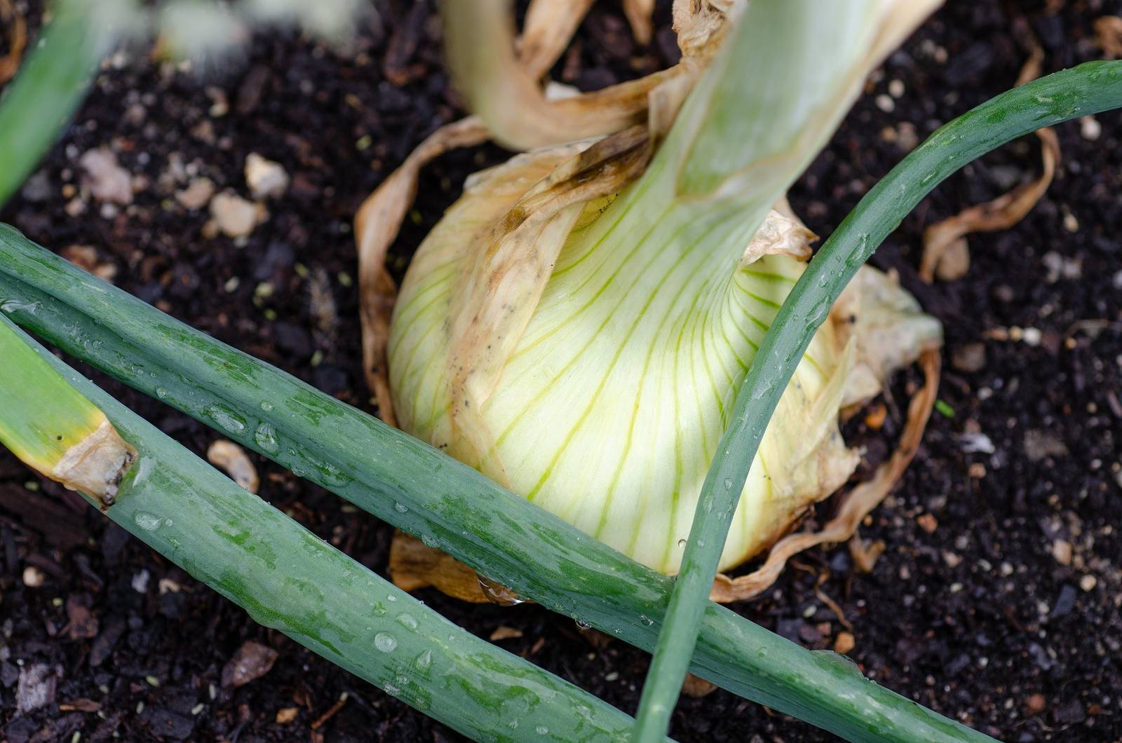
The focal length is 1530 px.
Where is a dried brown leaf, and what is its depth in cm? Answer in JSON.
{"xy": [379, 240], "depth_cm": 26.9}
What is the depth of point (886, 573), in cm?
27.0
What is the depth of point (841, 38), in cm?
17.7
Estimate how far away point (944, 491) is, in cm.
27.6
